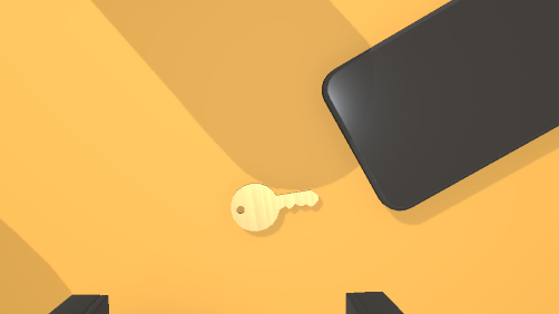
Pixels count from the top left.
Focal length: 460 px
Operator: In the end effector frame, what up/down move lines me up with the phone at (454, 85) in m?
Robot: 0.068 meters up
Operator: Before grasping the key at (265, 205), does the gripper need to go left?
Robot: nope
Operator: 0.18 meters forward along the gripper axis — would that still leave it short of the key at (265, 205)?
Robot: nope
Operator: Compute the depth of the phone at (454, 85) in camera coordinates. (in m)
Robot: 0.216 meters
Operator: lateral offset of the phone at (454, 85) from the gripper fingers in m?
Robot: 0.101 meters right
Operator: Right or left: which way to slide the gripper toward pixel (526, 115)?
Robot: right
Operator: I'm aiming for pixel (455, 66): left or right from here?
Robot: right
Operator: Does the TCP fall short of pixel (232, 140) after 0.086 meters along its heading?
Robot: yep
